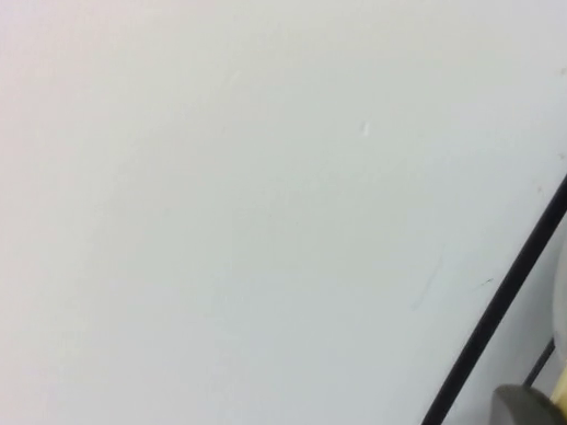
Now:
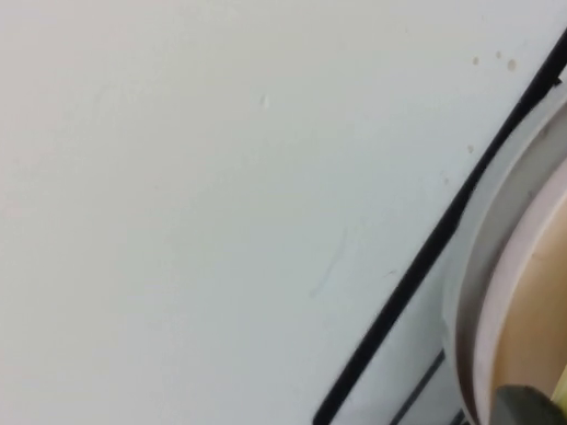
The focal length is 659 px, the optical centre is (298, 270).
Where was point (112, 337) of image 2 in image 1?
[235, 357]
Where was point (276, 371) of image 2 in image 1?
[384, 381]
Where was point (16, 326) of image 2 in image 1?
[154, 351]
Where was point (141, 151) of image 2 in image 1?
[256, 186]
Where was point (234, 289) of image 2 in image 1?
[343, 306]
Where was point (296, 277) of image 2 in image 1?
[399, 291]
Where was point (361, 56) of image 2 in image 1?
[452, 79]
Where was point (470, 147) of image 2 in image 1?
[561, 154]
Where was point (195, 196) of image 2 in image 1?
[304, 222]
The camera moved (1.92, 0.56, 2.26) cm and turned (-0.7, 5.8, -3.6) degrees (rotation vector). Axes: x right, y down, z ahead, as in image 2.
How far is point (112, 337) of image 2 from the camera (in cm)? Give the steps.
Same point in image 1: (235, 357)
Lens distortion: small
With the camera's turn undone = (235, 357) rotated by (0.7, -5.8, 3.6) degrees = (162, 344)
Shift in x = 162 − 112 = 50 px
Pixels from centre = 162 − 298 = -136 px
Depth = (focal length × move right − pixels from centre × move ahead) / shift = (659 × 1.92 − (-136) × 2.26) / 50 = (1265.28 − (-307.36)) / 50 = 1572.64 / 50 = 31.5 cm
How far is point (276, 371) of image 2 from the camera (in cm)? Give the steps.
Same point in image 1: (384, 381)
Lens distortion: small
With the camera's turn undone = (384, 381) rotated by (0.7, -5.8, 3.6) degrees = (310, 375)
Shift in x = 310 − 276 = 34 px
Pixels from centre = 310 − 298 = 12 px
Depth = (focal length × move right − pixels from centre × move ahead) / shift = (659 × 1.92 − 12 × 2.26) / 34 = (1265.28 − 27.12) / 34 = 1238.16 / 34 = 36.4 cm
